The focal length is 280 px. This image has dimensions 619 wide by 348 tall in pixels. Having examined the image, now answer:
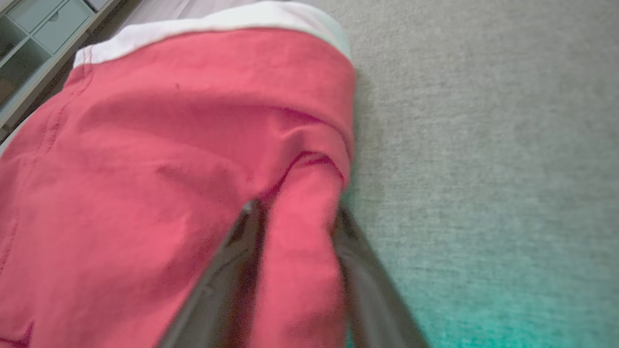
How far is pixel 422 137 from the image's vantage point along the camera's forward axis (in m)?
0.106

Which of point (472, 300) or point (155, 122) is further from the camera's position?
point (155, 122)

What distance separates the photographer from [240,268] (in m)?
0.076

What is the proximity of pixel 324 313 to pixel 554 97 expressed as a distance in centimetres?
10.4

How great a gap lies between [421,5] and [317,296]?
16.1 cm

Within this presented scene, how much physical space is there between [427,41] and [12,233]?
20.1cm

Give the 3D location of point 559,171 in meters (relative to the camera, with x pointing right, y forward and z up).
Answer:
(0.074, 0.085, 0.001)

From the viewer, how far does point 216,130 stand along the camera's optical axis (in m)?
0.102

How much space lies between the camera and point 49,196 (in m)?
0.099

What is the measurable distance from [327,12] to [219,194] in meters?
0.159

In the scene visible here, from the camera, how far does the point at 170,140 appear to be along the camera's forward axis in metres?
0.105

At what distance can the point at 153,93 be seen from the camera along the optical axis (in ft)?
0.341

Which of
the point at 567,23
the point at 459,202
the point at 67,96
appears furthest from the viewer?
the point at 67,96

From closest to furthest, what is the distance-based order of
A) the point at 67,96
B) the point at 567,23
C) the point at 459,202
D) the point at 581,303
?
the point at 581,303 < the point at 459,202 < the point at 567,23 < the point at 67,96

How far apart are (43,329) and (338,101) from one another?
4.87 inches

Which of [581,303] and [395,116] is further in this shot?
[395,116]

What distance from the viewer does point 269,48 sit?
108 millimetres

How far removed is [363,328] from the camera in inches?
2.51

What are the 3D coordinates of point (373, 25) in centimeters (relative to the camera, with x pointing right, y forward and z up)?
(3.5, 16.1, 8.4)

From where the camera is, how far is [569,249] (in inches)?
2.90

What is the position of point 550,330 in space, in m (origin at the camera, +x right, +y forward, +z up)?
(0.058, 0.066, -0.038)

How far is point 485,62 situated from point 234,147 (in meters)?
0.105

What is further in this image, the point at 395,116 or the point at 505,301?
the point at 395,116
